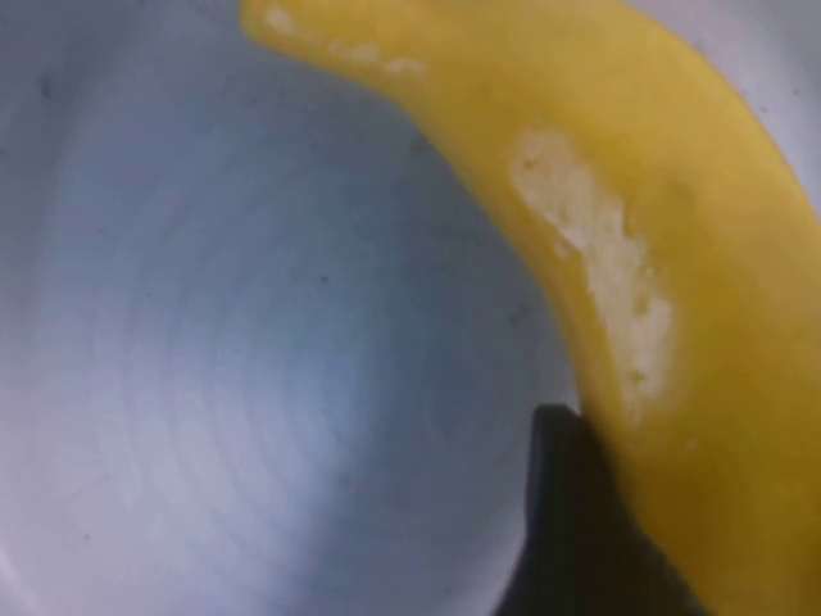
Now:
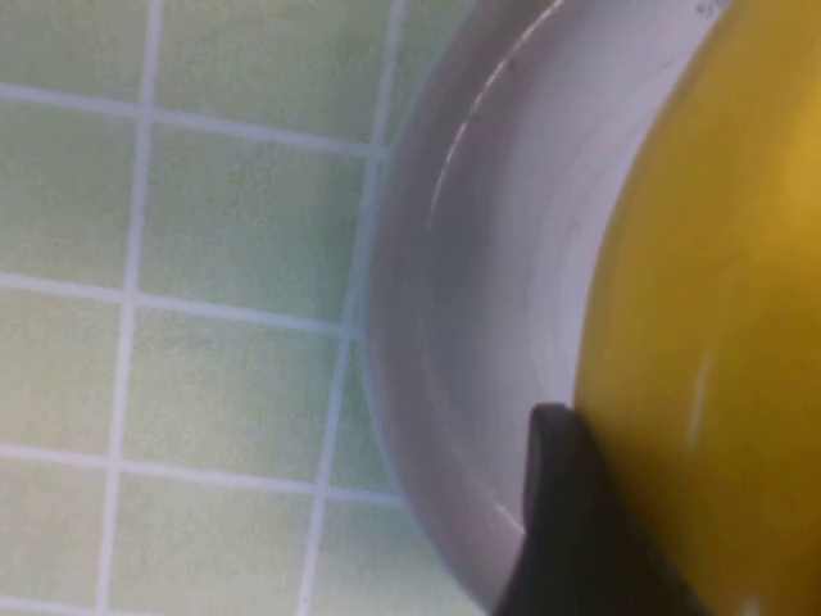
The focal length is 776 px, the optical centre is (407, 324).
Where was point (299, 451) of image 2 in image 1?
out of view
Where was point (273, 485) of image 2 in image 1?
out of view
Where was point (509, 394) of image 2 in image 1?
[58, 505]
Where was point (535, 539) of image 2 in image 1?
on the gripper
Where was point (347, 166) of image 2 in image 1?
out of view
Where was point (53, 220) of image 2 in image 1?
out of view
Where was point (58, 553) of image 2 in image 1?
out of view
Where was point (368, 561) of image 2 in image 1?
out of view
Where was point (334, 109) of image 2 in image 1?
out of view
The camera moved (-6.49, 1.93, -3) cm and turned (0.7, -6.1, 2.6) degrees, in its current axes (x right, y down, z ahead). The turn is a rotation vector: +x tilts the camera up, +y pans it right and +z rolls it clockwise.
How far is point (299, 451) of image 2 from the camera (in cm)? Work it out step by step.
Same point in image 1: out of view, so can't triangulate
Estimated depth ≈ 17.9 cm
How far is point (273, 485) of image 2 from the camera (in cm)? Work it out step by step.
Same point in image 1: out of view, so can't triangulate
Estimated depth ≈ 18.1 cm
